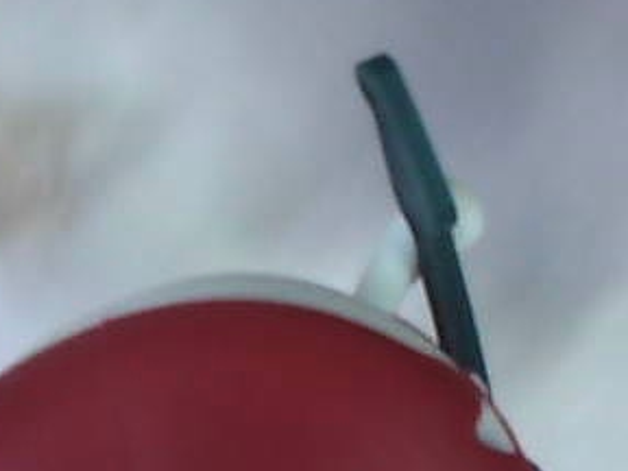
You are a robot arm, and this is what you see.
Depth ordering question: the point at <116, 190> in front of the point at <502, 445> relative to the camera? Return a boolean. false
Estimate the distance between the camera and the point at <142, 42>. 19.8 cm or so.
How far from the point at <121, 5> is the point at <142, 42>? Best guess: 0.9 cm.
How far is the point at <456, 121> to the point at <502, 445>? Estimated: 12.5 cm.
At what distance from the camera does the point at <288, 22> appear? The point at <288, 22> sits about 20.0 cm away.
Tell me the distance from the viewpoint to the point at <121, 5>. It's about 19.7 cm away.
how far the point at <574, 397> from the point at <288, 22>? They're about 9.7 cm apart.
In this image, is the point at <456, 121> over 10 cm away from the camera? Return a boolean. true
